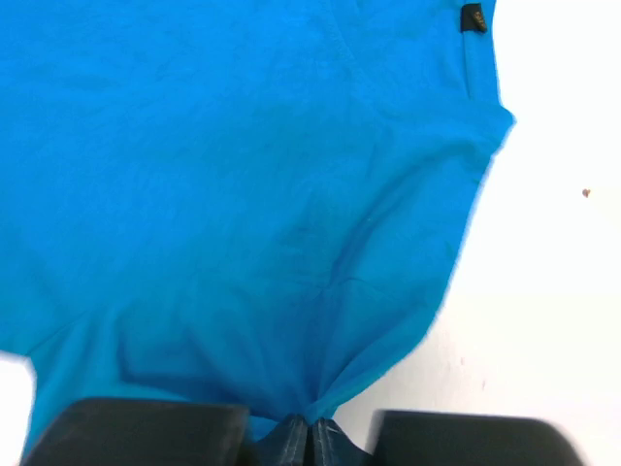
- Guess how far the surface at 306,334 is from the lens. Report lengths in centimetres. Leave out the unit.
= 18
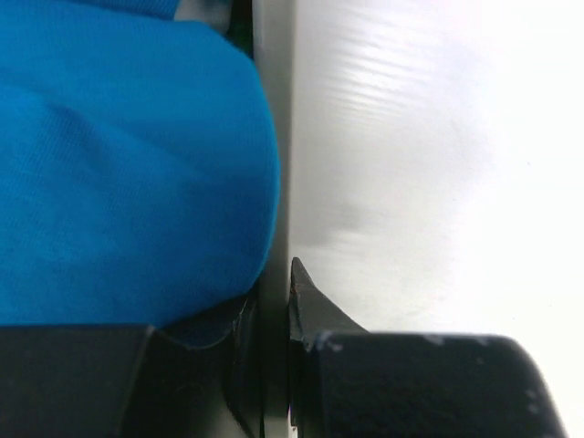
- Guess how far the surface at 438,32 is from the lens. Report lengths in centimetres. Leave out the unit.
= 12
